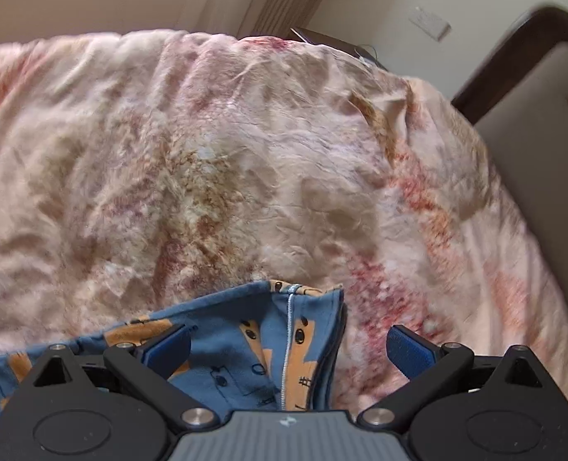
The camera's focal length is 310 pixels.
estimated 3D distance, the spot at <541, 248> to the spot at <93, 329> (cm)	84.0
the spot at <109, 44>-the spot at <541, 248> closer to camera	spot at <109, 44>
point-to-point distance the spot at <291, 164>–the spot at <429, 54> (cm)	100.7
the spot at <291, 164> vs the spot at <429, 54> nearer	spot at <291, 164>
measured depth of the spot at <194, 184> (cm)	23.6
sensor-to-spot at <359, 250> distance (cm)	28.2
depth to the spot at <93, 329> (cm)	16.0
